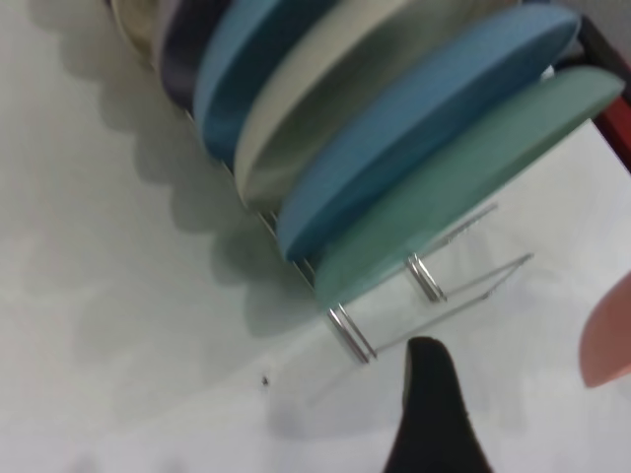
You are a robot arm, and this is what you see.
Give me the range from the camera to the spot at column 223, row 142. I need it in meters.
About 0.329 meters.

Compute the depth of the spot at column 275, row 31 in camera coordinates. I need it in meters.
About 0.275 meters.

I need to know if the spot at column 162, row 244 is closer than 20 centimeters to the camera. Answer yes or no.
No.

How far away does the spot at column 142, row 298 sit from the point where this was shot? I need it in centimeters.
About 33.6 centimeters.

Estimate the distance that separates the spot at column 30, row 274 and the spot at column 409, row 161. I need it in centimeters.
About 19.9 centimeters.

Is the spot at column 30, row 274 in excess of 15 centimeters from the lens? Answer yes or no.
Yes.

